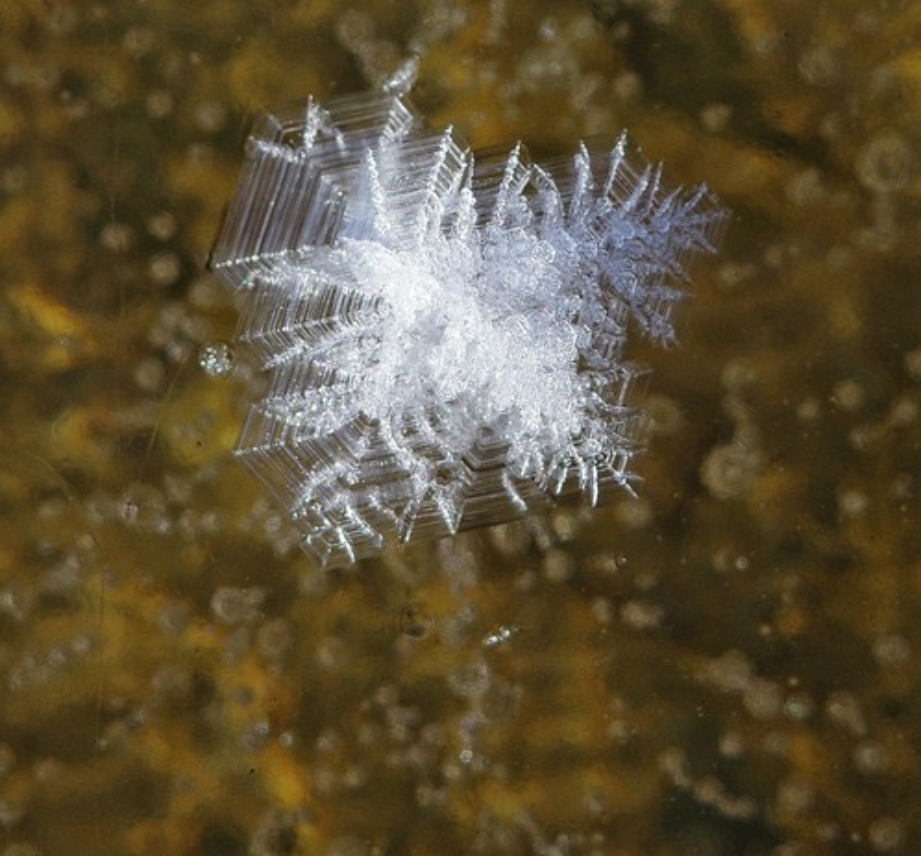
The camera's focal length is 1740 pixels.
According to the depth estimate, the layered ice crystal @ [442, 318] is 10.2cm from the camera.
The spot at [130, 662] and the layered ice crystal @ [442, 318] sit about 2.8cm from each other.
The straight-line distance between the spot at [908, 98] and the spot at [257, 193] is 4.0cm.
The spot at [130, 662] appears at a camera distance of 10.6cm.
